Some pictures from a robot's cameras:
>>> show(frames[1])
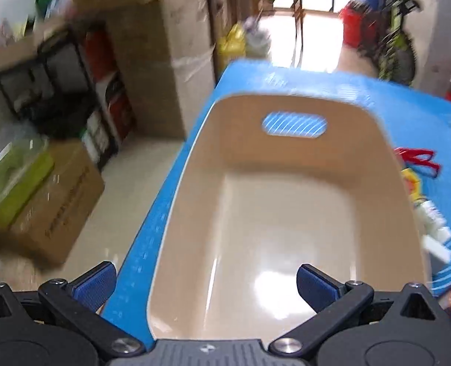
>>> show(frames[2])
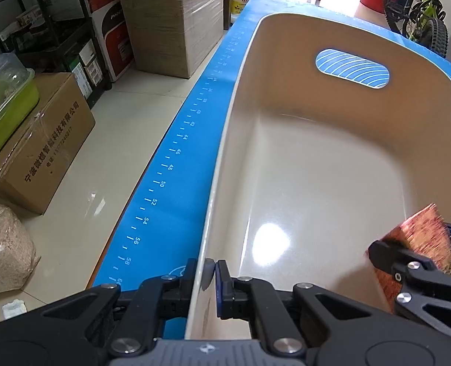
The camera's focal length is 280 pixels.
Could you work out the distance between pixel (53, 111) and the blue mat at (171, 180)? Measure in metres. approximately 0.628 m
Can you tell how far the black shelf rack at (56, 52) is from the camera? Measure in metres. approximately 0.649 m
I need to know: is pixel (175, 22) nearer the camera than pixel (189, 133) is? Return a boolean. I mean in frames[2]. false
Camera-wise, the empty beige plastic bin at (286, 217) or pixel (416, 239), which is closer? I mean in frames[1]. pixel (416, 239)
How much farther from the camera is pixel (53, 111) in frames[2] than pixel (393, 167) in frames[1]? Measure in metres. 0.408 m
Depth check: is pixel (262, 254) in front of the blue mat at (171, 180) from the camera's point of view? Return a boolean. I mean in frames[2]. true
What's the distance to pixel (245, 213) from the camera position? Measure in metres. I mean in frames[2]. approximately 0.218 m
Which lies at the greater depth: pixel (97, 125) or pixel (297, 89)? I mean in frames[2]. pixel (97, 125)
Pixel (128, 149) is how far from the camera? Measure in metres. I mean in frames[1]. approximately 1.129 m
